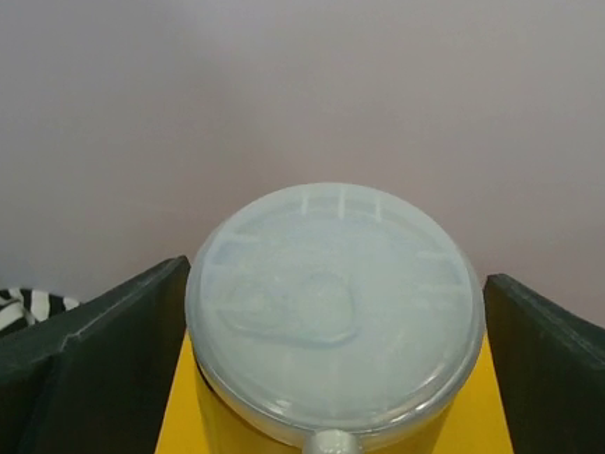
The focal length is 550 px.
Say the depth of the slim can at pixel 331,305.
11.4 cm
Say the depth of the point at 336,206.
13.5 cm
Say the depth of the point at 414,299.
11.6 cm
